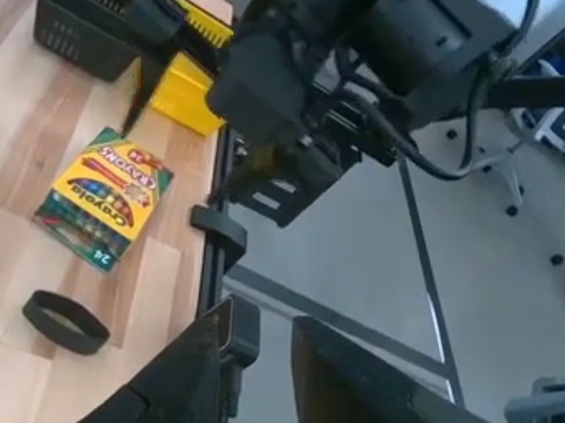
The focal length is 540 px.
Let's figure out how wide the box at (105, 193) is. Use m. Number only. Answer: 0.073
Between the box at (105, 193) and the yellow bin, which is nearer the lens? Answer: box
